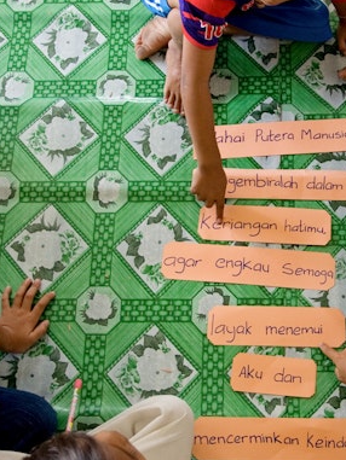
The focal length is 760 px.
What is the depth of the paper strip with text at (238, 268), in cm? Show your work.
Edge pixels: (161, 260), (334, 272)
Real size ~ 28.1 cm
Size in the image = sqrt((334 - 161)**2 + (272 - 260)**2) = 173 px
Depth = focal length * real size / size in the image = 760 * 28.1 / 173 = 123.4 cm
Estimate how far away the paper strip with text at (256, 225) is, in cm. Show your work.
Edge pixels: (198, 221), (331, 228)
Real size ~ 22.0 cm
Size in the image = sqrt((331 - 198)**2 + (228 - 221)**2) = 133 px
Depth = focal length * real size / size in the image = 760 * 22.0 / 133 = 125.7 cm
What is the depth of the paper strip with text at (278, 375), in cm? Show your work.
Edge pixels: (230, 371), (316, 380)
Real size ~ 13.3 cm
Size in the image = sqrt((316 - 230)**2 + (380 - 371)**2) = 86 px
Depth = focal length * real size / size in the image = 760 * 13.3 / 86 = 117.5 cm
